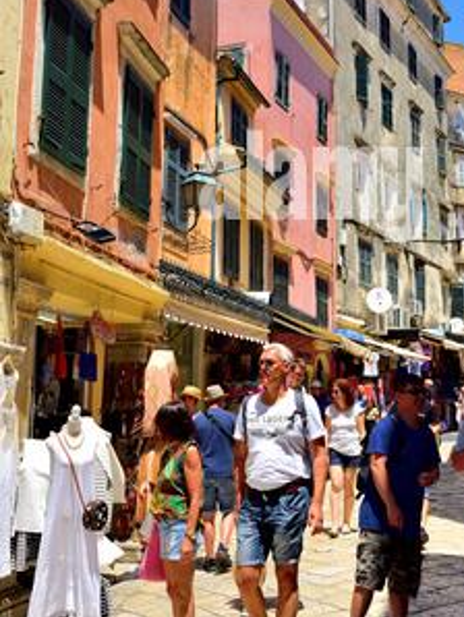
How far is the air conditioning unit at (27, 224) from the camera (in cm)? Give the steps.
Opposite edges: (23, 203), (23, 241)
Real size ≈ 30.2 cm
Apparent size = 241 − 203 = 38 px
Focal length ≈ 910 px
Distance from the camera = focal length × real size / apparent size = 910 × 30.2 / 38 = 723.2 cm
